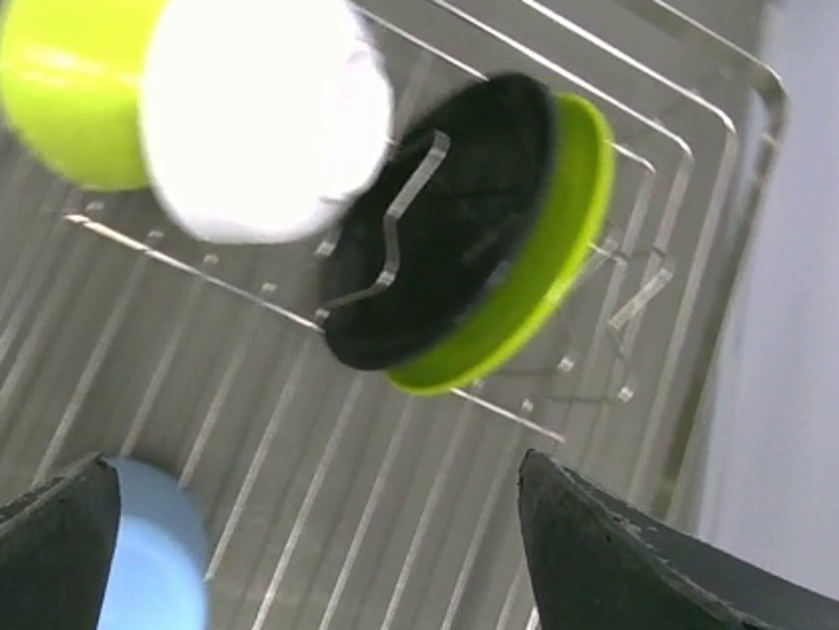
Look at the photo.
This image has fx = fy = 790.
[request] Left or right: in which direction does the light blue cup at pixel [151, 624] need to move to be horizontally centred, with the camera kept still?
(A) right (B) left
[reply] A
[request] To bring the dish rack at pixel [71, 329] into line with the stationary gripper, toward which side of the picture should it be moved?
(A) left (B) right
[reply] B
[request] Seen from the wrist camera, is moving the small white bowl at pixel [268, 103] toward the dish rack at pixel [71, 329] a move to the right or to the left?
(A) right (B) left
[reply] B
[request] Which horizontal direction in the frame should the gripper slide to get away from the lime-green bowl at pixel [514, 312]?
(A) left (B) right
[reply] A
